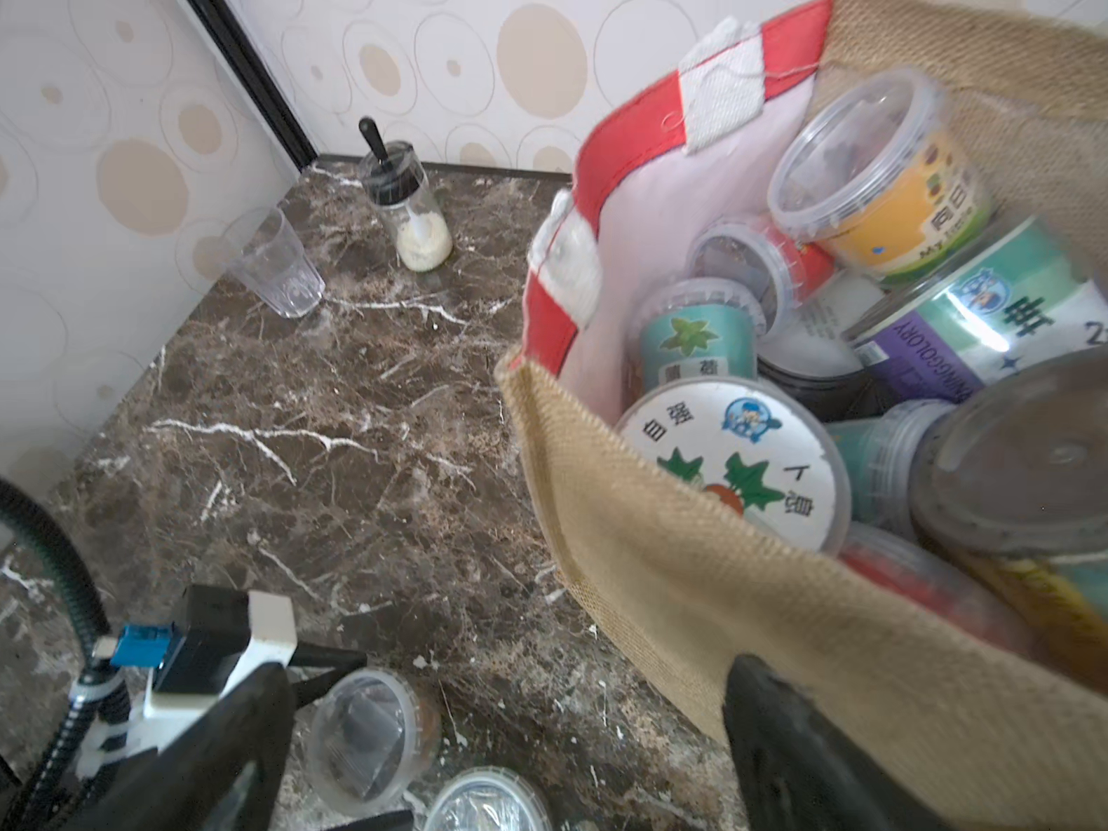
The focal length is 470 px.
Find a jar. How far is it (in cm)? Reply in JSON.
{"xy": [409, 215], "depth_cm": 48.3}
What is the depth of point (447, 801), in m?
0.250
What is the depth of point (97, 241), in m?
0.572
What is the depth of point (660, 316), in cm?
24.5
